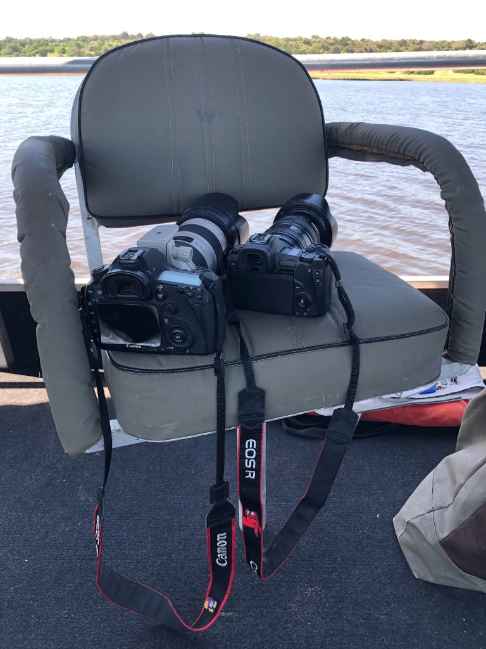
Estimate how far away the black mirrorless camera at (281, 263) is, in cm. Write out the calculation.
Endpoints: (300, 194), (300, 317)
Physical size ~ 19.3 cm
Size in pixels = 317 - 194 = 123 px
Focal length ~ 490 px
Distance from the camera = focal length * physical size / size in pixels = 490 * 19.3 / 123 = 76.9 cm
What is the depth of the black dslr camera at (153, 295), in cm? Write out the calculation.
Endpoints: (84, 301), (223, 301)
Physical size ~ 19.1 cm
Size in pixels = 223 - 84 = 139 px
Distance from the camera = focal length * physical size / size in pixels = 490 * 19.1 / 139 = 67.3 cm
